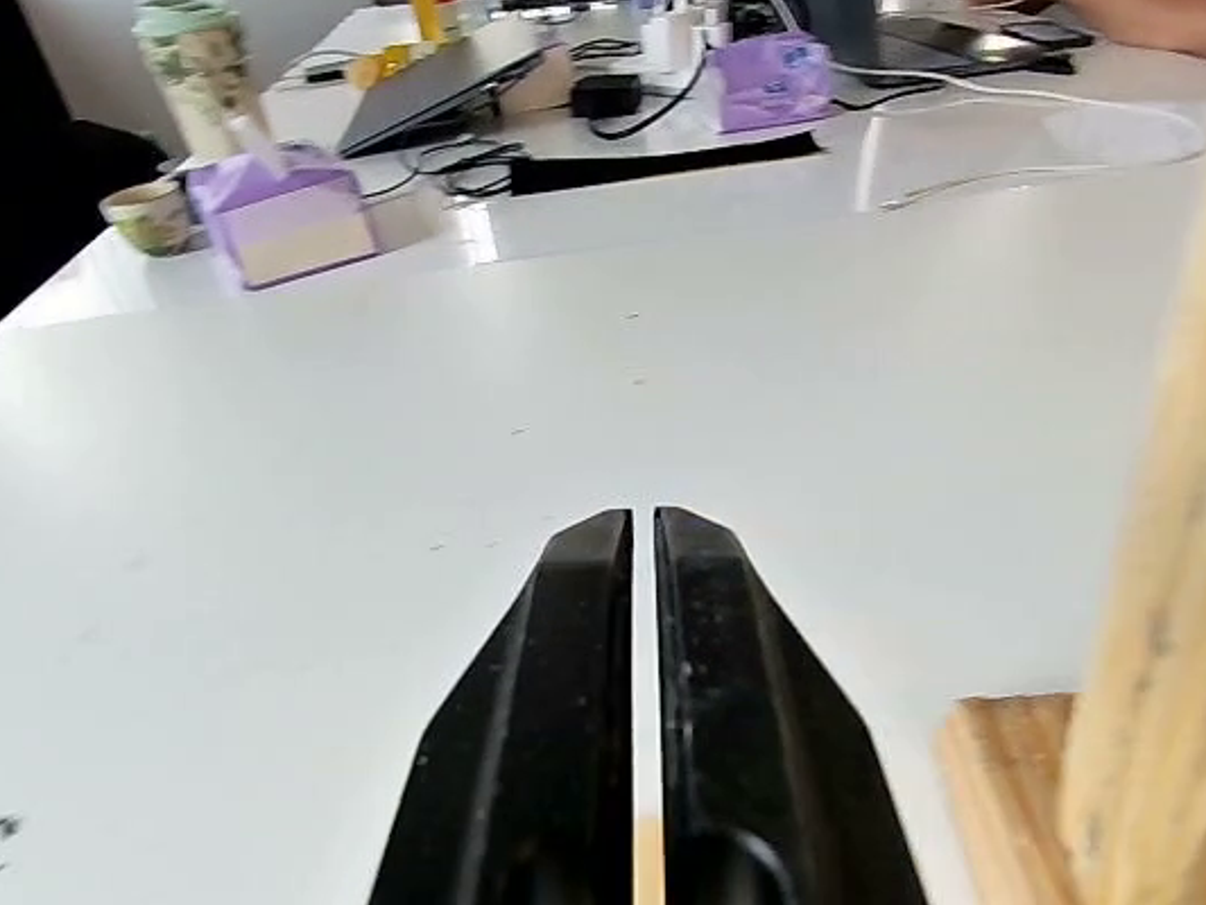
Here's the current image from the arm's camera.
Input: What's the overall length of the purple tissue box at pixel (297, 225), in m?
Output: 0.105
